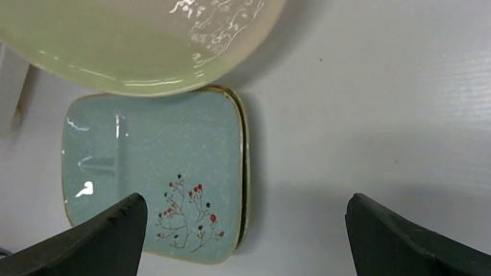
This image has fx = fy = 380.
Name the horizontal side of the gripper, as seen in the picture, where the pale teal divided plate seen at [174, 150] is.
Left.
Which direction should the gripper move sideways to give the round plate seen at [127, 2] a wide berth?
Right.
Picture the gripper moving 61 millimeters forward the way it points: would its fingertips end up past the round plate seen at [127, 2]?
No.
Which way in the image, up or down, should the robot move the round plate seen at [127, 2] to put it at the pale teal divided plate seen at [174, 150]?
Down.
